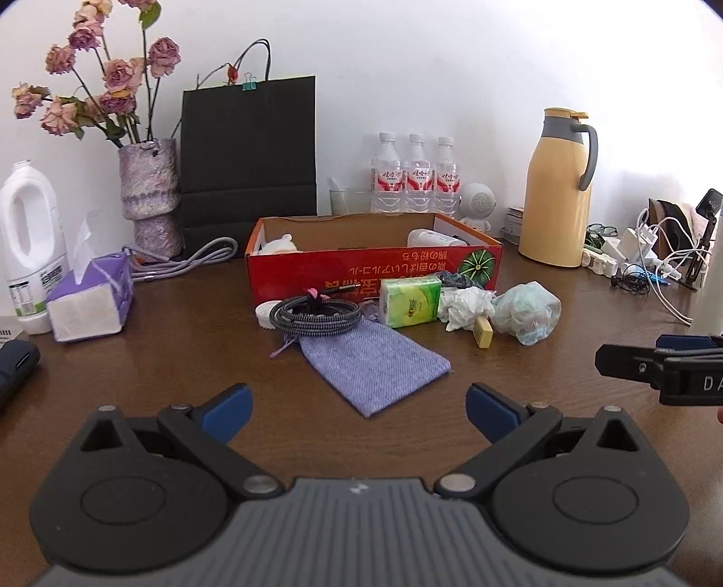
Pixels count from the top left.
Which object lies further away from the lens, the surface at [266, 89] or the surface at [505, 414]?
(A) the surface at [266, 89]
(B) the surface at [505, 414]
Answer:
(A)
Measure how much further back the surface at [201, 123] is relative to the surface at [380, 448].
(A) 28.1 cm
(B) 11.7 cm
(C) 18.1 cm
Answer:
(A)
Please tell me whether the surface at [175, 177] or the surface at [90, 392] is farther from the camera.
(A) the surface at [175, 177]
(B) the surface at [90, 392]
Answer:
(A)
